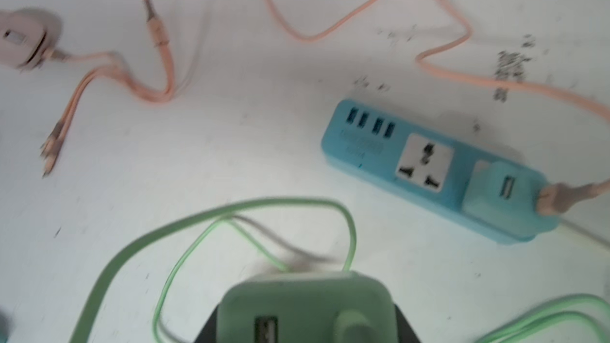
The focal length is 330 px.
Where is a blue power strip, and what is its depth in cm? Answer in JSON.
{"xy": [482, 190], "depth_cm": 18.8}
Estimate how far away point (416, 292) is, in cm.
24.4
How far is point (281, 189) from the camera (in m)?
0.286
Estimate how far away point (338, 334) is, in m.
0.069
